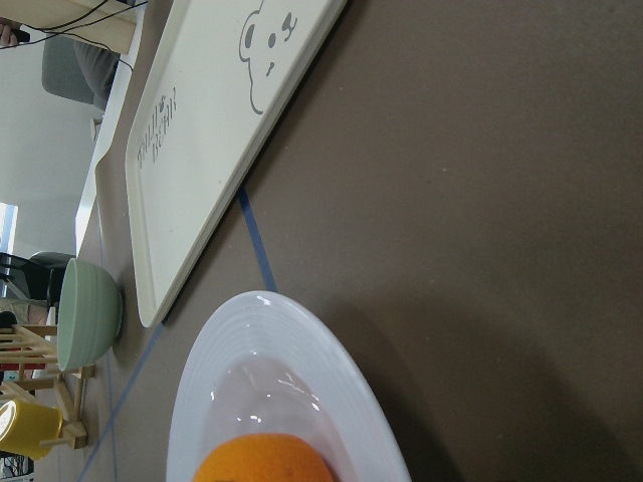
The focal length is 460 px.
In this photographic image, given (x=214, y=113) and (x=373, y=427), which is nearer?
(x=373, y=427)

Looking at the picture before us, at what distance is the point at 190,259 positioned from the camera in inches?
14.37

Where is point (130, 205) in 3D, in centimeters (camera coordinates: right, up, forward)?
(-22.1, 3.9, 53.4)

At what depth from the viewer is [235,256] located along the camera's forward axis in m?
0.323

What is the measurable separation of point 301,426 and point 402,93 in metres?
0.162

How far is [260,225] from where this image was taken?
297 mm

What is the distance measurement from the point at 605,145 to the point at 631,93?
0.015 metres

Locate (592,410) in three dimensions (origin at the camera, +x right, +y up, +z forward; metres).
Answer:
(0.075, -0.048, 0.128)

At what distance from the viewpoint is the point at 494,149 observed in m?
0.162

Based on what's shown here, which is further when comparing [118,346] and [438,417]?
[118,346]

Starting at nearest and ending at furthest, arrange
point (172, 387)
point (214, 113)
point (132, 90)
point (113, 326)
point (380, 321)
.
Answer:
point (380, 321)
point (214, 113)
point (172, 387)
point (113, 326)
point (132, 90)

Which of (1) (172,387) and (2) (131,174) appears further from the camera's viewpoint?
(2) (131,174)

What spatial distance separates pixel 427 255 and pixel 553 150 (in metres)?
0.059

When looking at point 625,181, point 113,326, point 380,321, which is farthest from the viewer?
point 113,326

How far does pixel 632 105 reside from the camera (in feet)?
0.418

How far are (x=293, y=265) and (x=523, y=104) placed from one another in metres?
0.148

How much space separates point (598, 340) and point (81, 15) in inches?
52.37

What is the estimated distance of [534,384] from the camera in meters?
0.142

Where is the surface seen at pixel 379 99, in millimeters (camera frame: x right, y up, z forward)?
(27, 65, 215)

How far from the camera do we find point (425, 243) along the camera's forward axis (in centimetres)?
18.4

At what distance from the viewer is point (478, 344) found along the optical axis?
0.524 ft

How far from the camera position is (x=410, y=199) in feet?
0.631

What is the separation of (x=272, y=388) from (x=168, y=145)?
322 mm
